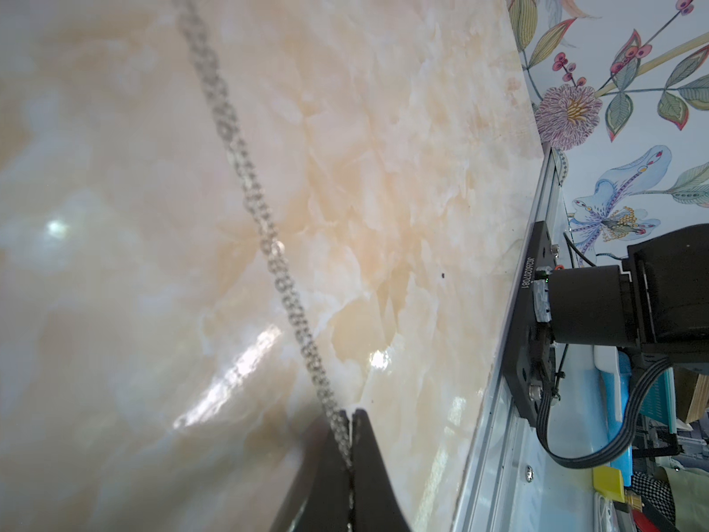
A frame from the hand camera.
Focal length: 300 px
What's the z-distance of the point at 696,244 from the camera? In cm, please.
I'd say 20.3 cm.
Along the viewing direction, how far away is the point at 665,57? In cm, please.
36.7 cm.
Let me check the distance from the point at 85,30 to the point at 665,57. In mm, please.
573 mm or so.
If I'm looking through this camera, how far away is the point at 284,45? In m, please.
Close to 0.099 m.
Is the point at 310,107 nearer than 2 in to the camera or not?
no
